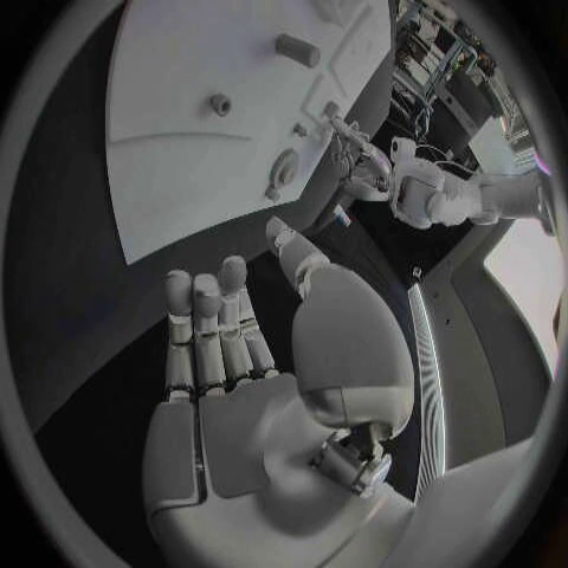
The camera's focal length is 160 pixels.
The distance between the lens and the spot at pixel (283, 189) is 29.5 centimeters.
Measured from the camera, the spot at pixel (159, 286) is 20.4 centimeters away.
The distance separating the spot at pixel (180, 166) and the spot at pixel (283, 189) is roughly 21.8 centimeters.
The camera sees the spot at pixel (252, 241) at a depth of 38.3 centimeters.
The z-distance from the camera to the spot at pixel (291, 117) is 16.7 centimeters.
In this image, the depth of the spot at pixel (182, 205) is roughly 14.3 centimeters.
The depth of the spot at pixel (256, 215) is 31.5 centimeters.
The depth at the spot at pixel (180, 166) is 11.0 centimeters.
